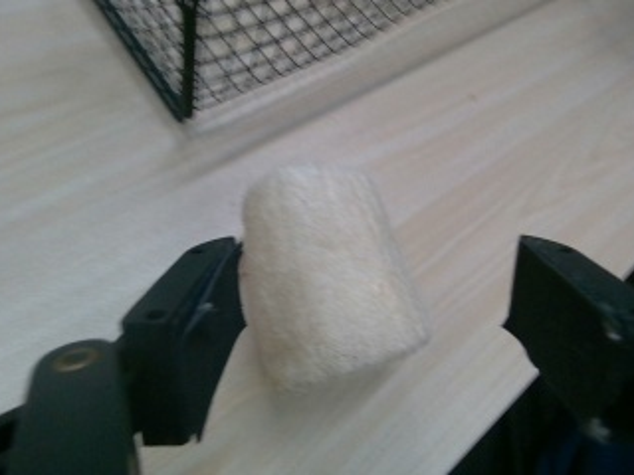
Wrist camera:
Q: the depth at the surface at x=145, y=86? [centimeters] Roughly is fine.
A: Its depth is about 21 cm.
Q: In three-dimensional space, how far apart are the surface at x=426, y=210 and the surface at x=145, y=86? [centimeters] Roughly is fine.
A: Roughly 16 cm in a straight line.
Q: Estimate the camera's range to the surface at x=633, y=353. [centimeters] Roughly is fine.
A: The depth is 6 cm.
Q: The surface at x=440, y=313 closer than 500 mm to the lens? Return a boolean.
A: True
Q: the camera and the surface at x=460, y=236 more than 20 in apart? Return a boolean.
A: False
